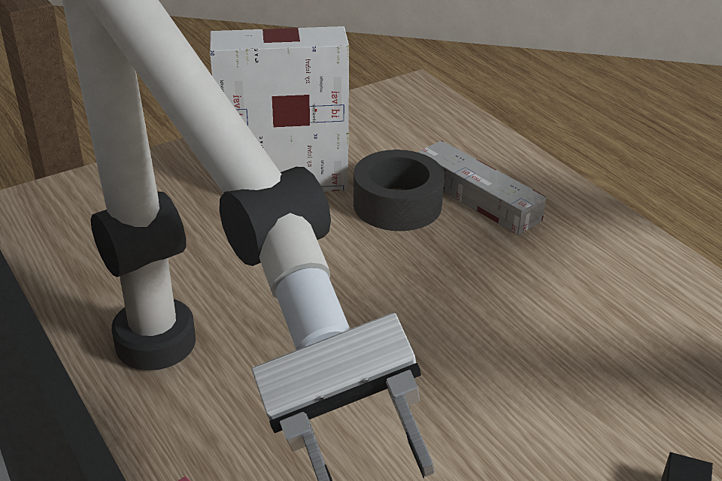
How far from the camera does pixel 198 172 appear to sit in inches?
49.24

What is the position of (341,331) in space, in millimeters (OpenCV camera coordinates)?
(-14, 67, 688)

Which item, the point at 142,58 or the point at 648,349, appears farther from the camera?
the point at 648,349

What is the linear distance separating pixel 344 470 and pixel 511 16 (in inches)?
107.88

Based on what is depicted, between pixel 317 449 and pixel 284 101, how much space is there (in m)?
0.58

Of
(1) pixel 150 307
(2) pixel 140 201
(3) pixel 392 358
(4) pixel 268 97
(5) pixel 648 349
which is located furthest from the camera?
(4) pixel 268 97

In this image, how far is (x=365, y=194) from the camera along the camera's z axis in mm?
1140

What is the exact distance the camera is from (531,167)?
1273 mm

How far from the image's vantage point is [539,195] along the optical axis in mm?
1152

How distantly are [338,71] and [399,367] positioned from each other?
53.6cm

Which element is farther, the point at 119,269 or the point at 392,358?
the point at 119,269

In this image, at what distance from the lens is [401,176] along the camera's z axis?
1215 millimetres

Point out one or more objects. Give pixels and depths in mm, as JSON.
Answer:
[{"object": "box", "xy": [487, 189], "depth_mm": 1160}]

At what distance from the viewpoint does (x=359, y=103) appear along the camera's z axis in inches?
55.51

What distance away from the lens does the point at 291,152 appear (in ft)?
3.86

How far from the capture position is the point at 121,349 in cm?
94.5

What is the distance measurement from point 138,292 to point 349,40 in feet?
8.67

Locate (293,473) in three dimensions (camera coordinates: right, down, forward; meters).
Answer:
(-0.061, 0.212, 0.851)
